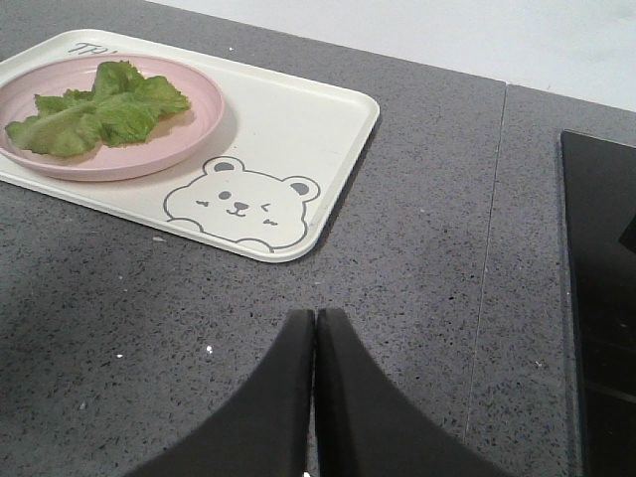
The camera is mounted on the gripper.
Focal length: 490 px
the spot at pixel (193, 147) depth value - 40 centimetres.
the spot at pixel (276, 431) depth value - 7 centimetres.
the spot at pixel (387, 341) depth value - 31 centimetres.
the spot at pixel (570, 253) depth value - 39 centimetres.
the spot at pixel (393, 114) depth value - 53 centimetres.
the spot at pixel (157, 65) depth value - 51 centimetres.
